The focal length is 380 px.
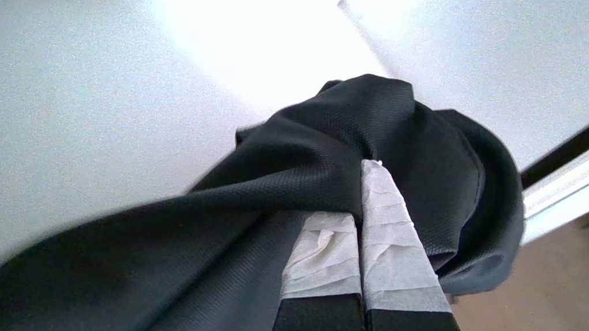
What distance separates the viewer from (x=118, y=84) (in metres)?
0.504

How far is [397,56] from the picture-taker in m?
0.748

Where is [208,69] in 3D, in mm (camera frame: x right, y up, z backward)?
(-130, 146, -587)

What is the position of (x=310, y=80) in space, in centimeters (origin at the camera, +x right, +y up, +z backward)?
(3.1, 14.8, -66.4)

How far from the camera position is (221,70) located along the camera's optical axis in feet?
1.954

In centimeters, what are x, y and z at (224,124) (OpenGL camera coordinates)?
(-9.6, 5.7, -53.3)

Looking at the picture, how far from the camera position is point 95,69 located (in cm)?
50.1

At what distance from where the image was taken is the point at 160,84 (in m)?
0.531

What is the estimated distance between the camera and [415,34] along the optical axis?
2.269 feet

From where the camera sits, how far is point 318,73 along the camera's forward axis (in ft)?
2.259

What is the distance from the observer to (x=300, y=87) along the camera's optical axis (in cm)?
64.3

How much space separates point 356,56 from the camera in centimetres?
76.9

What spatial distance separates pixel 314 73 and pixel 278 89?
0.329ft
